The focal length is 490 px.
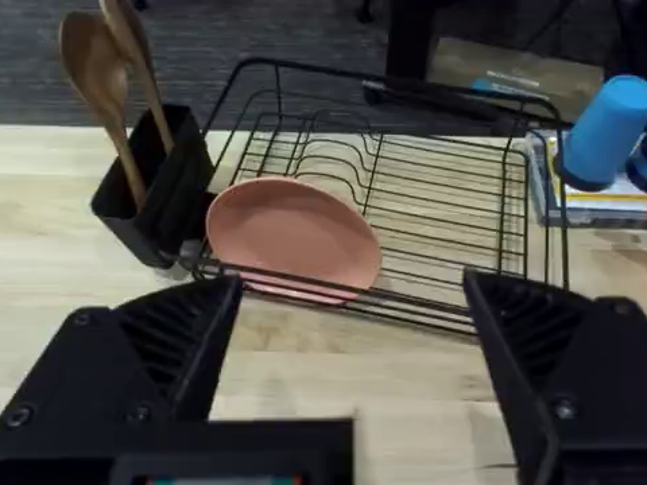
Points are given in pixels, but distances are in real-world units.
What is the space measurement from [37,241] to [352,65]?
1727mm

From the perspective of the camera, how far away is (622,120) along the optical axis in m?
0.487

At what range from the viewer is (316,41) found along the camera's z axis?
218.0cm

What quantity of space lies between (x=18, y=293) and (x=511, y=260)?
56.3 centimetres

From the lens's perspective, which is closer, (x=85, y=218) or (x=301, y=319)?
(x=301, y=319)

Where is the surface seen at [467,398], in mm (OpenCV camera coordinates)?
(144, 156, 489)

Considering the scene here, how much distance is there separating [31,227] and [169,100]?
1526 mm

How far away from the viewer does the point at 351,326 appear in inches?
21.04

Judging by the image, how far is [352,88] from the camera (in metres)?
2.001

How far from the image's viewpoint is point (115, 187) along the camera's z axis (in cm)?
50.1

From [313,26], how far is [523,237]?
6.389 feet

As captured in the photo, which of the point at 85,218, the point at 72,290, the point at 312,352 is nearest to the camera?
the point at 312,352

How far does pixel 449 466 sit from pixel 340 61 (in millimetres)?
1919

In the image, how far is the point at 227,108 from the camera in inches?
77.11

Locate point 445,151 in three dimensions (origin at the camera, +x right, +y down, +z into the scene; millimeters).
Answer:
(166, -124, 663)

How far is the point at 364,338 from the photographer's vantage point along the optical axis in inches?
20.72

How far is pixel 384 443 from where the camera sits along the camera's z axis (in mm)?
470

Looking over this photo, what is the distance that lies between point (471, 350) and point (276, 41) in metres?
1.990

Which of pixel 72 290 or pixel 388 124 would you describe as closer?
pixel 72 290

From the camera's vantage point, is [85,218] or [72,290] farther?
[85,218]

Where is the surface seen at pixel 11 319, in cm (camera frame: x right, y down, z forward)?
(-33.9, 8.4, 55.3)

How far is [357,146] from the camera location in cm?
66.8

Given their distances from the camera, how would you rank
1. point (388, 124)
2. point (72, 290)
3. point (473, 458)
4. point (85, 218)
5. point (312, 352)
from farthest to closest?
point (388, 124) > point (85, 218) > point (72, 290) > point (312, 352) > point (473, 458)
